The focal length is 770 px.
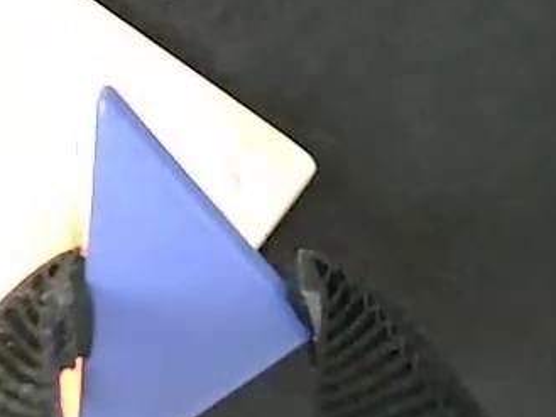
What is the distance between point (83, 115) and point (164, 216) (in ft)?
0.122

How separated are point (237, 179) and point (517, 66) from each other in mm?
63

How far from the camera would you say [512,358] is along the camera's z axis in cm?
18.4

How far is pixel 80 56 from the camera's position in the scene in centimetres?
14.3

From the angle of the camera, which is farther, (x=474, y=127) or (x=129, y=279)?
(x=474, y=127)

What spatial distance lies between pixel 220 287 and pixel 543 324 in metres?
0.093

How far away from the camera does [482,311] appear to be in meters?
0.179

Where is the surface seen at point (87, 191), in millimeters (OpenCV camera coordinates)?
(-38, -3, 151)

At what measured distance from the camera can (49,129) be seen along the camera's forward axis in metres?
0.147

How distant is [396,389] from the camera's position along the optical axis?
0.100m

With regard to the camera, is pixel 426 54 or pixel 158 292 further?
pixel 426 54

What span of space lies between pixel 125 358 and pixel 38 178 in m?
0.046

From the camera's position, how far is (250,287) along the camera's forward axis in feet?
0.400

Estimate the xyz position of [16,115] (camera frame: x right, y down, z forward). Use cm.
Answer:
(-5.1, -1.8, 14.5)

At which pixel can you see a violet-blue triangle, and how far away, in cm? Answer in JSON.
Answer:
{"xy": [156, 360], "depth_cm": 12.4}

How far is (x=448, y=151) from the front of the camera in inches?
6.50

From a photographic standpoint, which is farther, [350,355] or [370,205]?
[370,205]

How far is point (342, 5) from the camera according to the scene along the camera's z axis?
0.496ft
